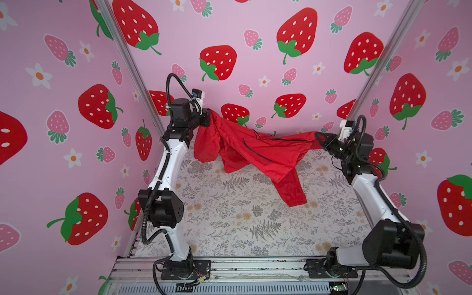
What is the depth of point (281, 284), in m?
0.721
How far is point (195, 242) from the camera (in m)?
0.828
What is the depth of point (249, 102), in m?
1.050
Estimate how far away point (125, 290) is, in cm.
70.8
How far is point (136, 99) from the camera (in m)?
0.919
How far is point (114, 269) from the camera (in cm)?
76.0
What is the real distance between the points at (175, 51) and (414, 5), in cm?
99.2
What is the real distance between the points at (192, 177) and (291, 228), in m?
0.605
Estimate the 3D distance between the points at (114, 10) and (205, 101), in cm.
51.4
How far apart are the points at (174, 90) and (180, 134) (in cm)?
52.3
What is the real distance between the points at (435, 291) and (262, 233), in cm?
63.8
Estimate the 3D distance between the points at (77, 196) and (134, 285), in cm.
41.5
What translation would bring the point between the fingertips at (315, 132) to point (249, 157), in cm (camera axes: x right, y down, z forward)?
-29.2, 10.6, -7.4
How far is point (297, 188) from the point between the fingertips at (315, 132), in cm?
33.0
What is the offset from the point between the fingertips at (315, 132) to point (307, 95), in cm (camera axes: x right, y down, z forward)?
5.3, -24.7, 24.6
